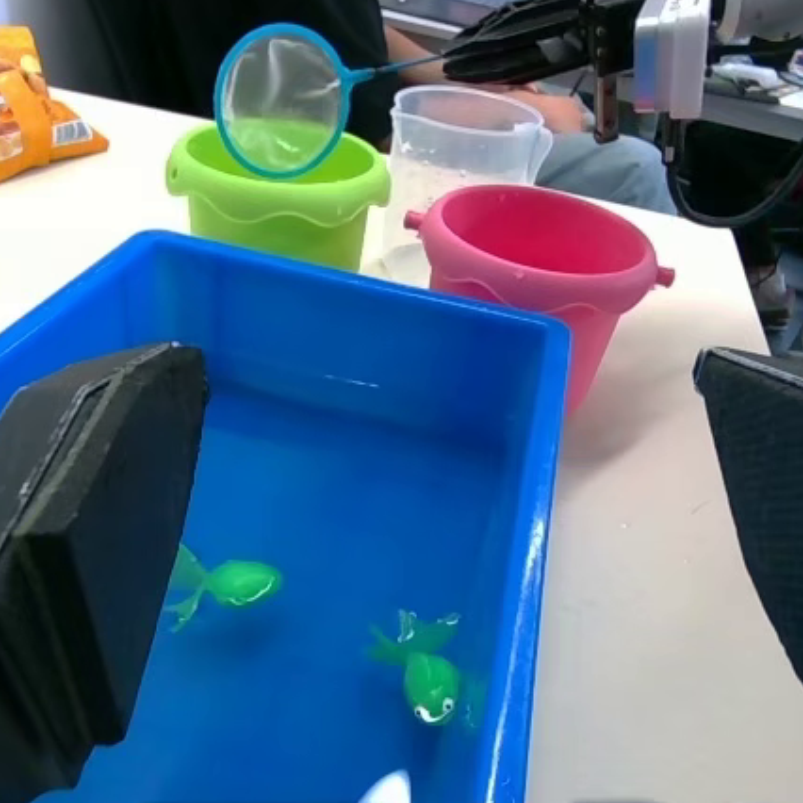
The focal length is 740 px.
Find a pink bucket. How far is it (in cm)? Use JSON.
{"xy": [523, 247], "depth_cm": 40.2}
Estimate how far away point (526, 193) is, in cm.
39.0
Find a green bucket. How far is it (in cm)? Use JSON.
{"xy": [310, 219], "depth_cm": 34.9}
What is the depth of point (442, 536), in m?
0.28
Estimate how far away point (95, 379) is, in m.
0.07
